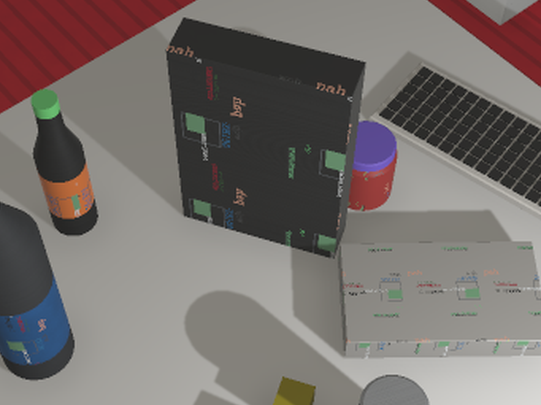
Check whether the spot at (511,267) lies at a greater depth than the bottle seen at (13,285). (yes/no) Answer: yes
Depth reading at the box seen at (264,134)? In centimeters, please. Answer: 115
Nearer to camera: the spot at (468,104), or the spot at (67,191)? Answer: spot at (67,191)
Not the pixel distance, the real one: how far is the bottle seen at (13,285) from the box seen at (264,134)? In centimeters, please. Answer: 32
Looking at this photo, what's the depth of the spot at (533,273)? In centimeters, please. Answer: 125
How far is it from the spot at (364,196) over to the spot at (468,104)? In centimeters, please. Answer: 23
